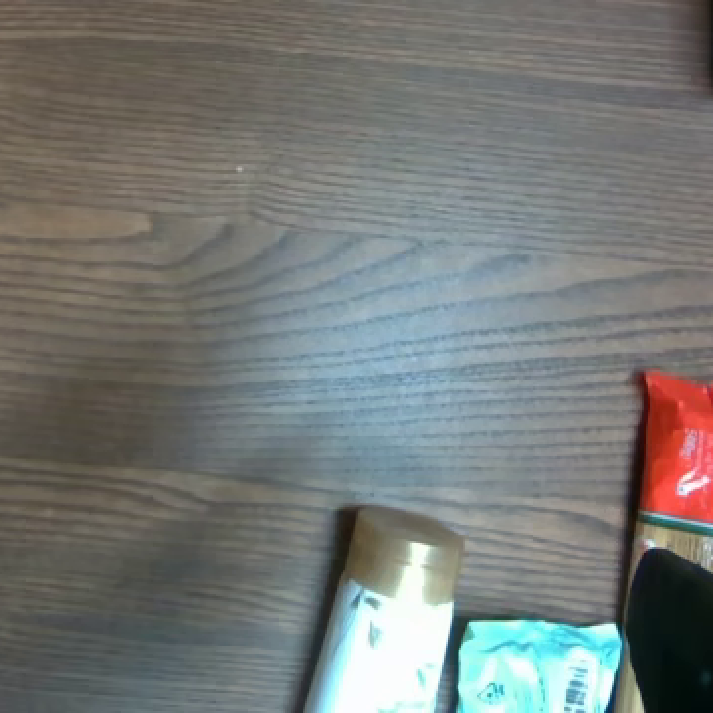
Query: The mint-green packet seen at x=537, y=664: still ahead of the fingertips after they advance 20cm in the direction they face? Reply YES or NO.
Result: NO
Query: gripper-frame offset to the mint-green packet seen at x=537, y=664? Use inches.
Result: right: 4.5in, down: 6.9in, forward: 4.9in
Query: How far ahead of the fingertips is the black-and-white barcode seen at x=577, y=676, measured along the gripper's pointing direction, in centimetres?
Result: 12.3cm
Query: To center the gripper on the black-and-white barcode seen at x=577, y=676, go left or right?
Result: right
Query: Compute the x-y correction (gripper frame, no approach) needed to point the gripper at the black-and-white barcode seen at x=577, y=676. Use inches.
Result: right: 5.2in, down: 7.1in
